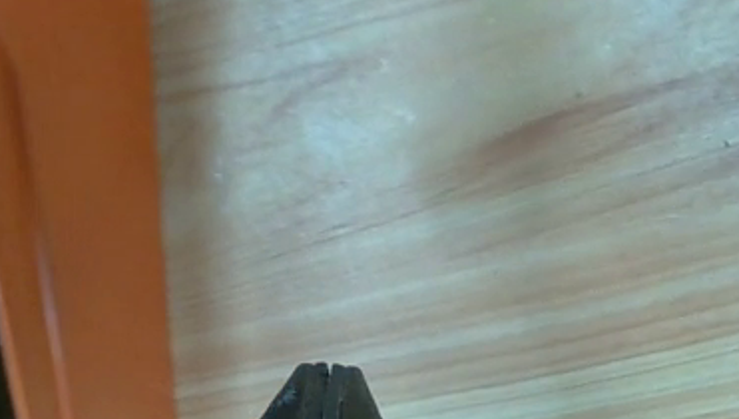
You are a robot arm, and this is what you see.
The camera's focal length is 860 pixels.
(1) How much distance lies between pixel [678, 26] and pixel [337, 278], point to point? Measure in m. Just the number.
Solution: 0.087
(2) For the log: distance between pixel [481, 94] and pixel [724, 316]? Measure in m. Just the number.
Solution: 0.071
(3) How far does pixel [724, 316] lie from the point of view of this shot? Measure in m. Just the number.
Solution: 0.181
(4) Report the depth value at pixel [249, 210]. Measure in m. Just the number.
Solution: 0.190
(5) Of the two, pixel [164, 254] and pixel [678, 26], which one is farther back?
Solution: pixel [164, 254]
(6) Which of pixel [365, 2] and pixel [337, 278] is at the front, depth-wise?
Solution: pixel [365, 2]
(7) dist pixel [365, 2] to pixel [164, 254]? Measure in m. Just the number.
Solution: 0.075
